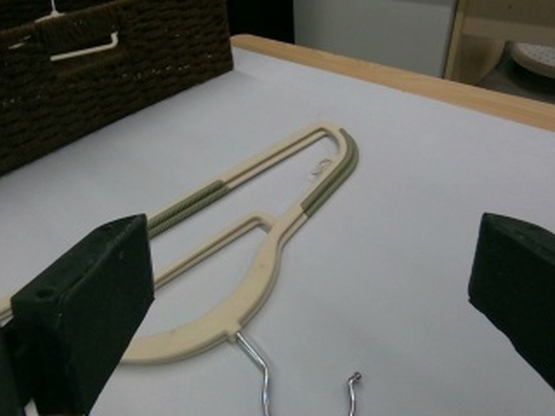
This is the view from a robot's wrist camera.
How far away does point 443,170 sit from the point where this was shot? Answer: 321 millimetres.
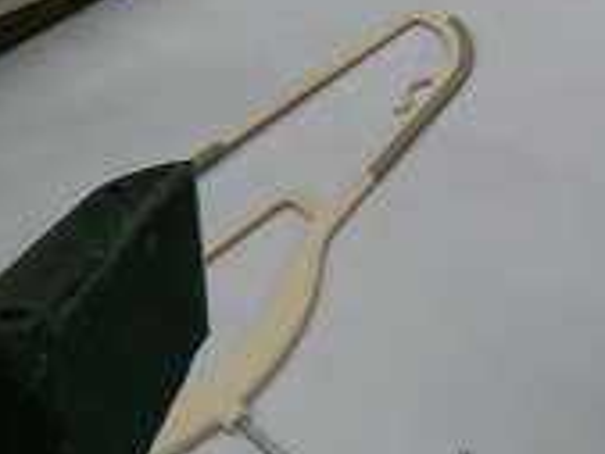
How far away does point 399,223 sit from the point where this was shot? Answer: 290 millimetres.
